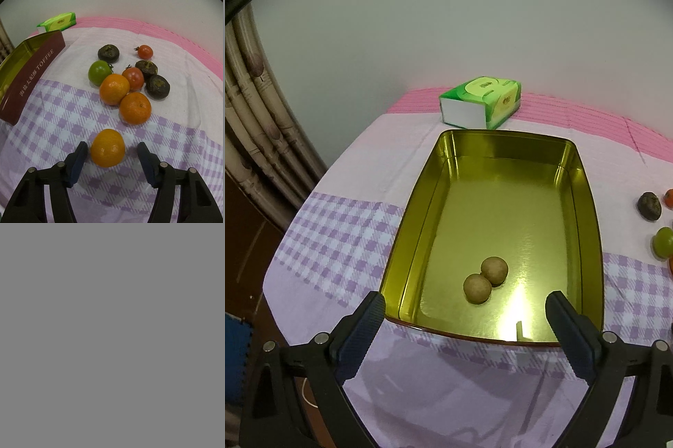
Question: Need depth of the green tissue pack at pixel (484, 100) from the camera.
Answer: ~28.3 cm.

Question: Depth to point (512, 65), please.
Answer: ~37.3 cm.

Question: If you measured straight from the tin at pixel (592, 220) to the green tissue pack at pixel (484, 100) with a ruler, what would you get?
Answer: ~23.5 cm.

Question: Could you check which is nearer to the camera, point (592, 269) or point (482, 246)?
Answer: Point (592, 269).

Question: What depth would a depth sensor at the camera report for the tin at pixel (592, 220)?
Answer: ~16.3 cm.

Question: What is the Euclidean distance between point (512, 65) and point (369, 298)?
Answer: ~52.2 cm.

